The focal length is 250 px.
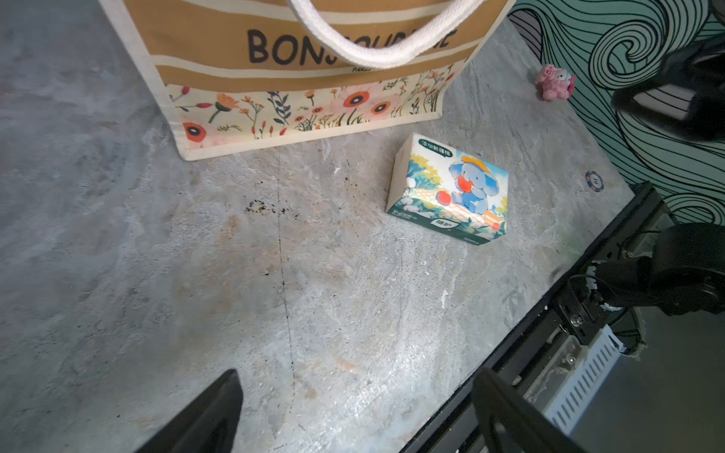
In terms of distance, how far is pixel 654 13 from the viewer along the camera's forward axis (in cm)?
45.6

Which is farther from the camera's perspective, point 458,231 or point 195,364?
point 458,231

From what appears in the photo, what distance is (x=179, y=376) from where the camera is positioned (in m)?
0.23

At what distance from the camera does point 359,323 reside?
287mm

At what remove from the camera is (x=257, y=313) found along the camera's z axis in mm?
262

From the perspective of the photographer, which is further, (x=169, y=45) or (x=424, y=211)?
(x=424, y=211)

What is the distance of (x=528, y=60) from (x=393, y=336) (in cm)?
60.5

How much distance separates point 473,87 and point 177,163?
0.48m

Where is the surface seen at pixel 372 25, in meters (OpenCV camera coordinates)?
(0.012, -0.157, 0.207)

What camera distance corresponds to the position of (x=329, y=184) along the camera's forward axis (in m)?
0.32

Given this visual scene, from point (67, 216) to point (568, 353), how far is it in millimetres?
600

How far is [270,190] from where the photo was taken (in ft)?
0.99

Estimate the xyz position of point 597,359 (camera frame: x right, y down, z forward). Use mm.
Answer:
(344, 172, 363)

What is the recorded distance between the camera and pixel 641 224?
1.583 ft

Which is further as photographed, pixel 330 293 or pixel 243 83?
pixel 330 293

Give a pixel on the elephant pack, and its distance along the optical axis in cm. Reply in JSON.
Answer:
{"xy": [443, 196], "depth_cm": 29.7}

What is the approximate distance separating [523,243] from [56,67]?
2.029ft

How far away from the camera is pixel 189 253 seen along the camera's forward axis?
0.26m
